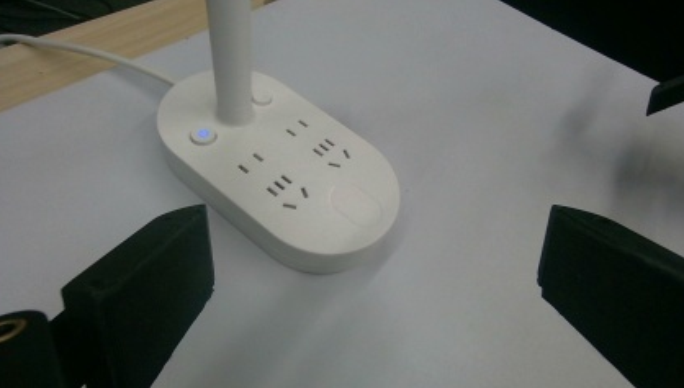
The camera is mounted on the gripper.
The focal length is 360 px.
2.2 inches: is the point at (161, 297) farther than that from the camera? Answer yes or no.
=> Yes
How far apart, point to point, are the point at (398, 144) and the lit blue button at (202, 136)? Don't use digits.
=> Six inches
what depth is the lit blue button at (202, 136) at
Don't use digits.
=> Nine inches
checking depth order, the point at (398, 144) or the point at (261, 185) nearer the camera?
=> The point at (261, 185)
camera to the point at (477, 117) distance pls
Don't use digits.
=> Thirteen inches
